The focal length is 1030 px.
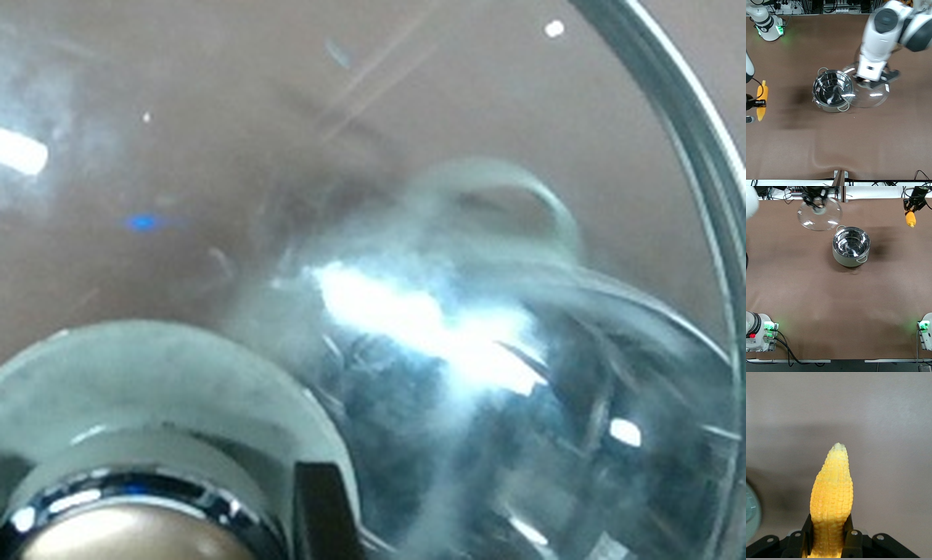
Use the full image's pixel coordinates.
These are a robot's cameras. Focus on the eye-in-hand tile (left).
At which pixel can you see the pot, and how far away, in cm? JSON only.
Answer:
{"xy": [512, 362], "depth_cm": 23.4}

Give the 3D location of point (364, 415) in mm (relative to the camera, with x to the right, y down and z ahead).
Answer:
(-3, 29, 231)

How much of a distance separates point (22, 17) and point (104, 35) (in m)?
0.018

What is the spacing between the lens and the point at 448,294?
229mm

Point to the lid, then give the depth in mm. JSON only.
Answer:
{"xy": [14, 151], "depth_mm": 207}

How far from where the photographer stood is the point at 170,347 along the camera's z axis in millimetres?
163

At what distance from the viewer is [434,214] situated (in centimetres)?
22.6

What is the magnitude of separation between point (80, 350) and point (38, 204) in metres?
0.065

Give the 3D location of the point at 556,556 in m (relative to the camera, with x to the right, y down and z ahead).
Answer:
(0.039, 0.060, 0.242)

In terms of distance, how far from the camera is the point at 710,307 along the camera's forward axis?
217 mm

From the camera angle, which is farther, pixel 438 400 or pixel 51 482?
pixel 438 400

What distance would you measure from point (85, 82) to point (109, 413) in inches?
3.29

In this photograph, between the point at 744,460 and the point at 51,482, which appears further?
the point at 744,460

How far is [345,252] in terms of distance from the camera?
0.225 meters

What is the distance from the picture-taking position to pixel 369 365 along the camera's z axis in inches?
9.06

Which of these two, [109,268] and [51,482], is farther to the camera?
[109,268]

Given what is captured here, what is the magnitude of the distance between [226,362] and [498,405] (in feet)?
0.288

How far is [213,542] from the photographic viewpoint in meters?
0.137

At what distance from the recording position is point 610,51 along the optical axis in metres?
0.206
